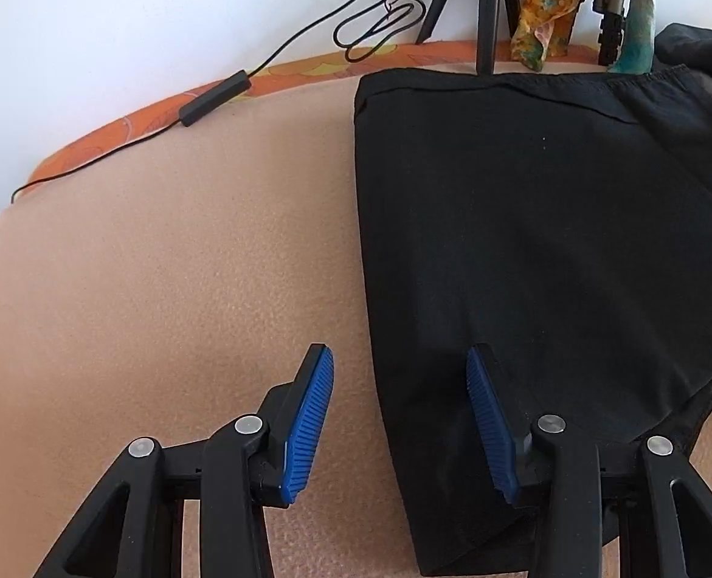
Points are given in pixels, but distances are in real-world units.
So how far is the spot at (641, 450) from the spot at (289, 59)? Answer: About 16.1 in apart.
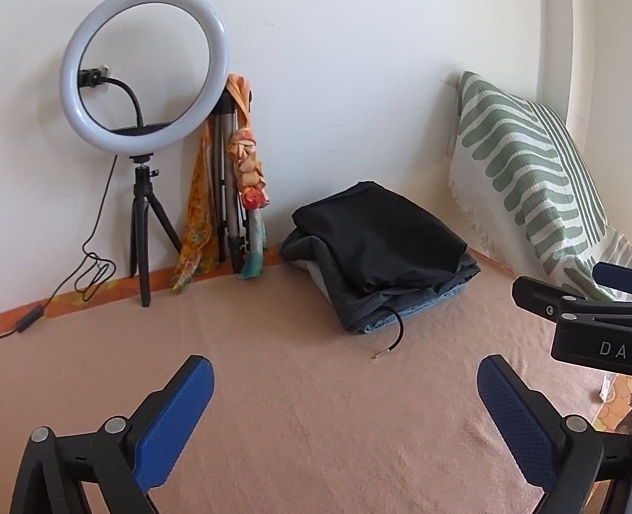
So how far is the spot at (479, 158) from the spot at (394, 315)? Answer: About 18.3 in apart.
